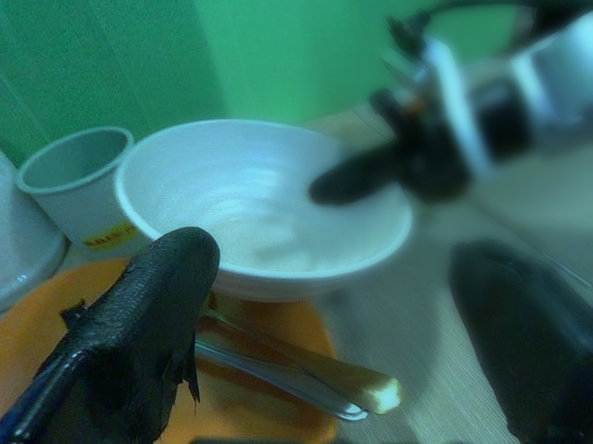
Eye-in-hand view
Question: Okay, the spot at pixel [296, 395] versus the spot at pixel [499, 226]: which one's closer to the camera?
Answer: The spot at pixel [296, 395].

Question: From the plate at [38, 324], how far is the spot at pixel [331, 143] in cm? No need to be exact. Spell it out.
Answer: Twenty-four centimetres.

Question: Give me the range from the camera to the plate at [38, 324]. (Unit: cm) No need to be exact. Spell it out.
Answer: Twenty-six centimetres.

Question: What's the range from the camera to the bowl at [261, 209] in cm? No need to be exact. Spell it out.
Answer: Twenty-eight centimetres.

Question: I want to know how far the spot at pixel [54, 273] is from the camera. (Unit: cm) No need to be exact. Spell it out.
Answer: Thirty centimetres.

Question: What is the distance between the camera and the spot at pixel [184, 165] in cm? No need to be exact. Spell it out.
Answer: Twenty-six centimetres.

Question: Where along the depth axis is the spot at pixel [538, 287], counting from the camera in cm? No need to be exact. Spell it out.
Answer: Seven centimetres.

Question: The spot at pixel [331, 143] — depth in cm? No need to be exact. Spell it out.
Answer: Twenty-eight centimetres.

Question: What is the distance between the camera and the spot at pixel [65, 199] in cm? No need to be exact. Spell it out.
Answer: Twenty-six centimetres.

